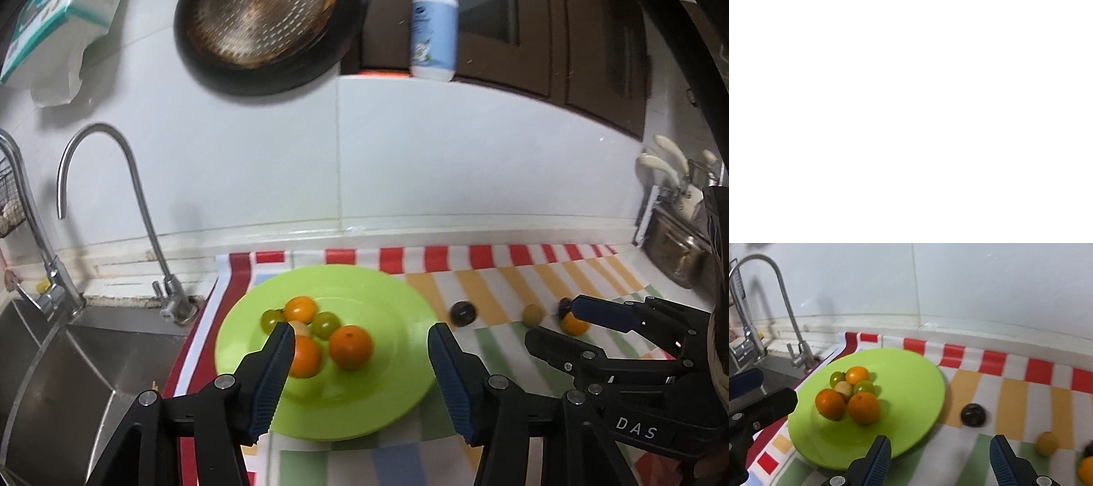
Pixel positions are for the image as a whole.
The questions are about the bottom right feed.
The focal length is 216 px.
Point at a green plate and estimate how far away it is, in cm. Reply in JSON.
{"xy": [915, 392], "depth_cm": 27.5}
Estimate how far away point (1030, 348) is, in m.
0.302
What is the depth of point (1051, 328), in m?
0.286
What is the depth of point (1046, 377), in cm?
29.5
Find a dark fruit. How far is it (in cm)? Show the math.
Position in the image: (972, 415)
Edges: (960, 415), (985, 415)
Apparent span = 985 − 960 = 25 px
True span ≈ 2.8 cm
Depth = focal length × true span / apparent span = 216 × 2.8 / 25 = 24.2 cm
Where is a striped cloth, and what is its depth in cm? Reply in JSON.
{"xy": [1057, 471], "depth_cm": 18.6}
